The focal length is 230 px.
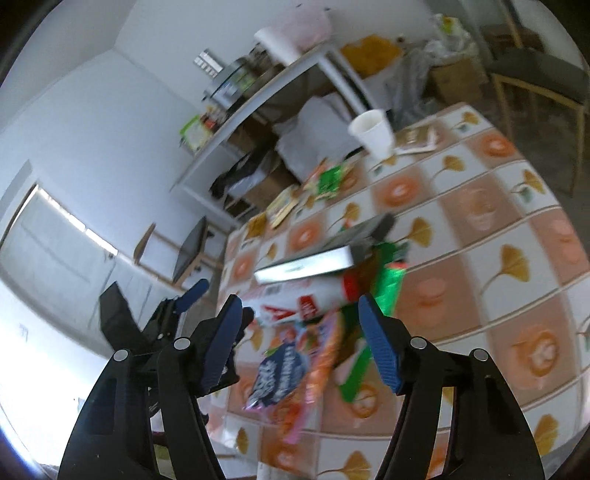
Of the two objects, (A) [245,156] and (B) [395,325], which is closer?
(B) [395,325]

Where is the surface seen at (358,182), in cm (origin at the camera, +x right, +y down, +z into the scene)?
(10.8, -11.5, 41.6)

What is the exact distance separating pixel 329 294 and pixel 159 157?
2076 mm

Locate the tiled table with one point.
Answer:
(498,229)

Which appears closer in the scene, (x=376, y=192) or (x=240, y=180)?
(x=376, y=192)

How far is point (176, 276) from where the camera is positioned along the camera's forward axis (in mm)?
1197

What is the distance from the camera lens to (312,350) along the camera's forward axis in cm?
22.8

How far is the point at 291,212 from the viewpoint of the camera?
1.712ft

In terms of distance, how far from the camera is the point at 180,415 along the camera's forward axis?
41 millimetres

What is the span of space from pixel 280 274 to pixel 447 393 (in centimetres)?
25.3

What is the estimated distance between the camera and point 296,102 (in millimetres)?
1513

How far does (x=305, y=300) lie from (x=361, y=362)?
11.3 centimetres

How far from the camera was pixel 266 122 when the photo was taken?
1915 mm

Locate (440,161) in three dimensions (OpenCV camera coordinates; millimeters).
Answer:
(226, -133, 301)

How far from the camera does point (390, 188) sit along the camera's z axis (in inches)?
13.85

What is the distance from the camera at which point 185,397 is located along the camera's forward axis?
0.155 ft

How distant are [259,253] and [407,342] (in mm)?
465

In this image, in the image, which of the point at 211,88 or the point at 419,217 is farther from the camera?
the point at 211,88
